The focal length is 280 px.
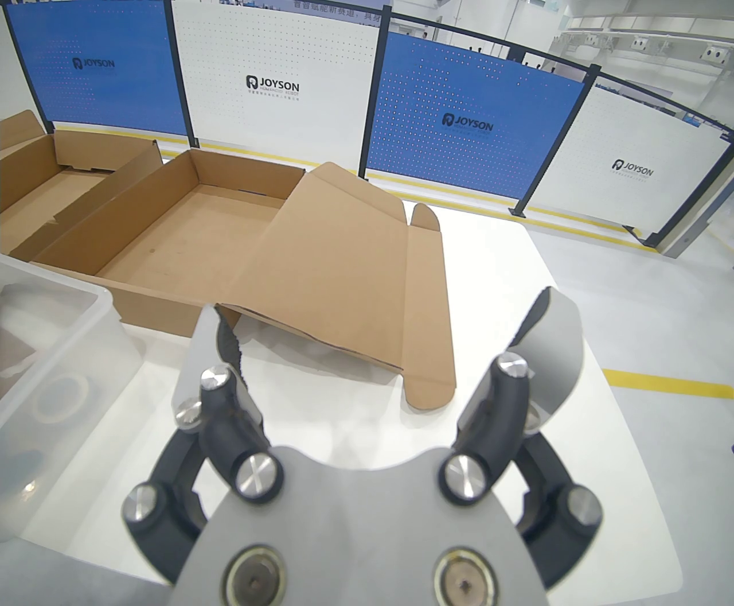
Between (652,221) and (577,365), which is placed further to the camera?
(652,221)

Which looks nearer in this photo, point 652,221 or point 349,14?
point 349,14

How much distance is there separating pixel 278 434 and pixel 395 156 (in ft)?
8.015

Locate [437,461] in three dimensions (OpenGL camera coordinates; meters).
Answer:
(0.016, -0.039, -0.061)

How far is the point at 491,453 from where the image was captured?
6.3cm

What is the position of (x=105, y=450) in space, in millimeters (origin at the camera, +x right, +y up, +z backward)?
(-222, -137, -215)

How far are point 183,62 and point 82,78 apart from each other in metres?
0.974

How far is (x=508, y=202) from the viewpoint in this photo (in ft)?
8.213

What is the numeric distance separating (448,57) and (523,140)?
851 mm

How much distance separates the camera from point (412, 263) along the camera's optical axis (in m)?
0.439

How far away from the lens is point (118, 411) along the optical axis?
23.7 centimetres

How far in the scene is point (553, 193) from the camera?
2.376m

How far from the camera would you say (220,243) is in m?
0.406

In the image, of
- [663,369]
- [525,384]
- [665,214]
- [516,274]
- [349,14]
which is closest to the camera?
[525,384]

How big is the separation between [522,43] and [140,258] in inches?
132.53

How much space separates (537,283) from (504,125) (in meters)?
2.167

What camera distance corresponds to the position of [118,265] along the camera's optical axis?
1.146 feet

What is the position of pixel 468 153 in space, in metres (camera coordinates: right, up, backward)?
(0.854, 1.128, -2.231)

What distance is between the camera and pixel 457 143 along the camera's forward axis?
2183mm

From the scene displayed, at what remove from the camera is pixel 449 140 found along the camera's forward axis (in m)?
2.172

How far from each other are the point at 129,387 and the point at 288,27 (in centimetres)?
242.5

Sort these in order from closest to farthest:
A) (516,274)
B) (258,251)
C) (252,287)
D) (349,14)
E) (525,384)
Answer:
(525,384) → (252,287) → (258,251) → (516,274) → (349,14)

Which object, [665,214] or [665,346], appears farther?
[665,214]
